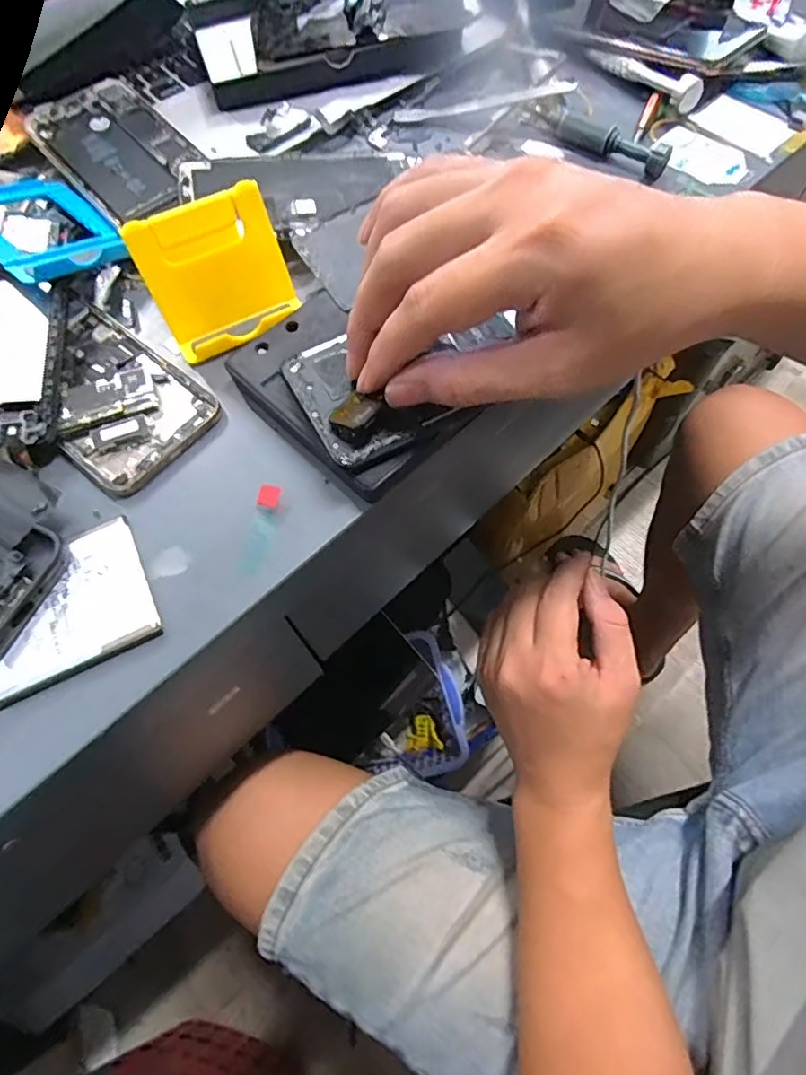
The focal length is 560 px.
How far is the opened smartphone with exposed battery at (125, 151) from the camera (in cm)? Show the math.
Edges: (63, 98), (174, 206)
Real size ≈ 9.9 cm
Size in pixels = √((174 − 63)² + (206 − 98)²) = 155 px
Distance = focal length × real size / size in pixels = 560 × 9.9 / 155 = 35.8 cm
